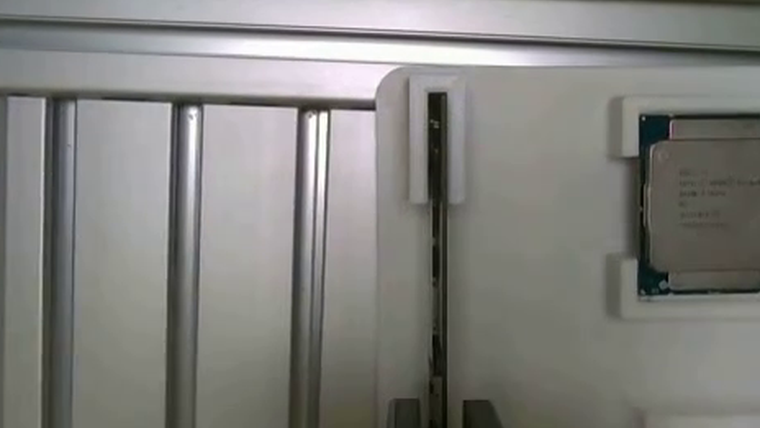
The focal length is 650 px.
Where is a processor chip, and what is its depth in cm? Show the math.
Pixel: (718, 194)
Endpoints: (716, 117), (716, 292)
Apparent size = 292 - 117 = 175 px
Physical size ≈ 5.0 cm
Depth = focal length × physical size / apparent size = 650 × 5.0 / 175 = 18.6 cm
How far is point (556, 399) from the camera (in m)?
0.196
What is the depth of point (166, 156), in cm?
20.3
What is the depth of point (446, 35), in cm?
20.1
